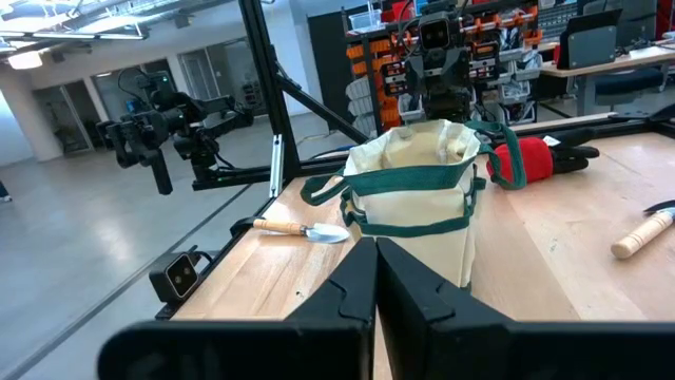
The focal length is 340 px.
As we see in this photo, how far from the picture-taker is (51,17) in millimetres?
4358

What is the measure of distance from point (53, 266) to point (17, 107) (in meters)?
3.354

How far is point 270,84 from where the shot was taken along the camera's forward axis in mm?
731

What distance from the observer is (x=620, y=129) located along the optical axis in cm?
63.7

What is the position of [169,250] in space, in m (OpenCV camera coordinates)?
(-1.309, 0.451, 2.607)

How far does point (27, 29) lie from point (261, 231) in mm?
5725

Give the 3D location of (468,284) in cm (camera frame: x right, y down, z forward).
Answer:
(12.6, 9.0, 32.9)

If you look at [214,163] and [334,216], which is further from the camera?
[214,163]

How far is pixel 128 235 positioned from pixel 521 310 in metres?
3.458

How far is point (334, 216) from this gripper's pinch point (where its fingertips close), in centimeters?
45.9

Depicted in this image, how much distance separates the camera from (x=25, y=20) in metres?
4.261

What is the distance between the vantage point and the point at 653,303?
0.281m

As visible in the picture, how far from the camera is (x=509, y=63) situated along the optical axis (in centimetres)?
202.7

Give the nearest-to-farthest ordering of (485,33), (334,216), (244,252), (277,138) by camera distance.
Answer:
1. (244,252)
2. (334,216)
3. (277,138)
4. (485,33)

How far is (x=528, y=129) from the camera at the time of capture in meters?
0.743

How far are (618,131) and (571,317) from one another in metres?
0.534

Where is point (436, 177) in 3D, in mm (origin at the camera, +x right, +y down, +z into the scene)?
(76, -11, 268)

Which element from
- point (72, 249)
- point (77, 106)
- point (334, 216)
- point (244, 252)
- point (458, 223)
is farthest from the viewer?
point (77, 106)

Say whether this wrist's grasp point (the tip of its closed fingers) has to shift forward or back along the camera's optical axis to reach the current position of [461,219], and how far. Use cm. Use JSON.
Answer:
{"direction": "forward", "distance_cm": 16.0}

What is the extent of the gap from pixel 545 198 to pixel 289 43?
5041 mm

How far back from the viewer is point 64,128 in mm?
5088

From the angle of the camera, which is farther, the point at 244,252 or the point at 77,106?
the point at 77,106

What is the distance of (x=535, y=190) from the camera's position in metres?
0.511

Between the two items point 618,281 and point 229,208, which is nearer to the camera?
point 618,281

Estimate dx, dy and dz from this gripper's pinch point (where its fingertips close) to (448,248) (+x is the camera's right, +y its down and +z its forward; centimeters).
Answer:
(7.8, 2.7, 16.7)

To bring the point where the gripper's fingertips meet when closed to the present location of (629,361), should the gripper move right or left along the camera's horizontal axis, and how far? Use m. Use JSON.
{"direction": "right", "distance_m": 0.020}

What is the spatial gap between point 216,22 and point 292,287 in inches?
220.61
